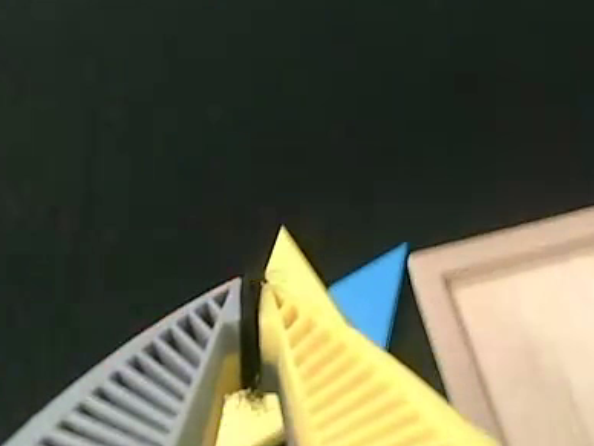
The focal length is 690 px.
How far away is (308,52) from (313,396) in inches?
10.22

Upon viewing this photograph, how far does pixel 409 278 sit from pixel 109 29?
0.760 ft

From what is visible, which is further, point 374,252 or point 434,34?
point 434,34

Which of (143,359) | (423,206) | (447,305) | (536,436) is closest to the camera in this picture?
(143,359)

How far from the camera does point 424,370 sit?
0.236 metres

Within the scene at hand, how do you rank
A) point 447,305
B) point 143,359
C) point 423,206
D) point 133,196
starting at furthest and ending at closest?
point 133,196
point 423,206
point 447,305
point 143,359

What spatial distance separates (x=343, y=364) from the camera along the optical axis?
0.105 m

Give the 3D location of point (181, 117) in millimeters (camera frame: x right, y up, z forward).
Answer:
(-56, 51, 331)

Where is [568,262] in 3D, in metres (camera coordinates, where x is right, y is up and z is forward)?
(0.094, -0.013, 0.244)

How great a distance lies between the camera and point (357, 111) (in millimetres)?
309

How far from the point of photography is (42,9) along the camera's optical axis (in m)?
0.409

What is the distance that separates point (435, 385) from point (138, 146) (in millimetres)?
177

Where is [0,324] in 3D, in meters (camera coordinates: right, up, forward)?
(-0.120, -0.041, 0.285)

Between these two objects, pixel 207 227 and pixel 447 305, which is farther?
pixel 207 227

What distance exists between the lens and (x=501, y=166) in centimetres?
27.5

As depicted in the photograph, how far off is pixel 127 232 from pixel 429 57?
0.515ft

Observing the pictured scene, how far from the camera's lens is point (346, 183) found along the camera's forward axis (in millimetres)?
287

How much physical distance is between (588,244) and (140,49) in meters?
0.243

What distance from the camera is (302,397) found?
0.101 meters

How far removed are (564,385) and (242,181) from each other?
0.148 m

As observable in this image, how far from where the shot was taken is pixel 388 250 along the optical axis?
0.871ft

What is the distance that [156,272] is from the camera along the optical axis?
28.3 cm
